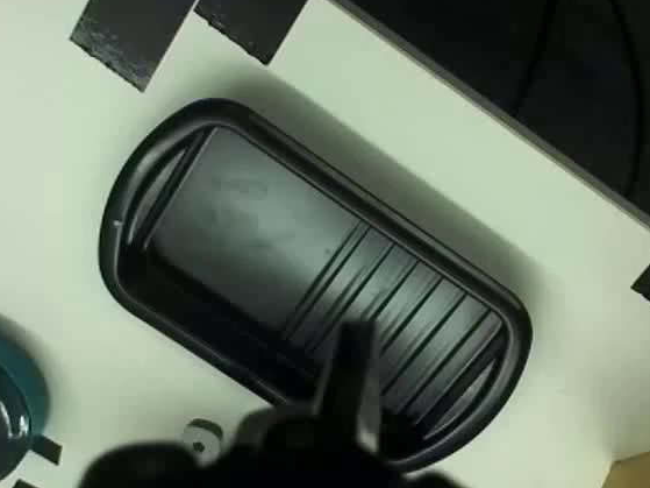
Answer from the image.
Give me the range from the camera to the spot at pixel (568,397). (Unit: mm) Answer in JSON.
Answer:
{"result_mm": 521}
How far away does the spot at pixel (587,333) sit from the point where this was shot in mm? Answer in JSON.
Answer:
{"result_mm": 500}
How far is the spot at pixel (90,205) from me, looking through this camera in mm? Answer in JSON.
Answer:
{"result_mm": 549}
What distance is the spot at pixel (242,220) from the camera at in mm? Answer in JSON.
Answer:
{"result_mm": 524}
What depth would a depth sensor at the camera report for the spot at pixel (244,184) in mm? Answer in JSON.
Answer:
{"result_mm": 514}
